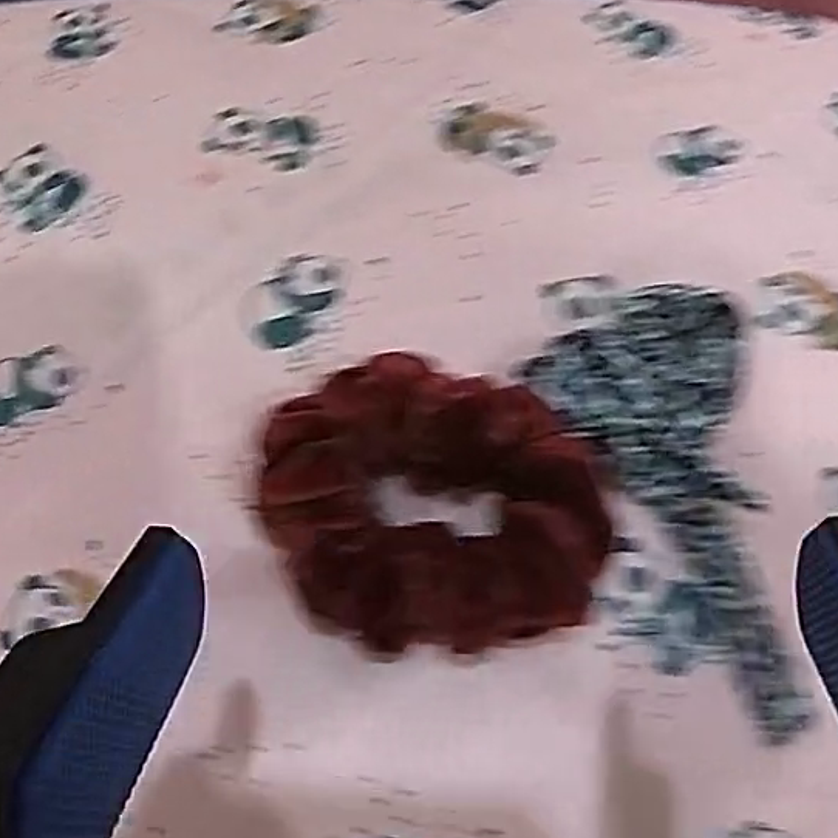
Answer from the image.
Q1. Camera-to-dark red scrunchie range?
A1. Maybe 189mm.

Q2. How wide must the gripper open to fit around the dark red scrunchie?
A2. About 74mm.

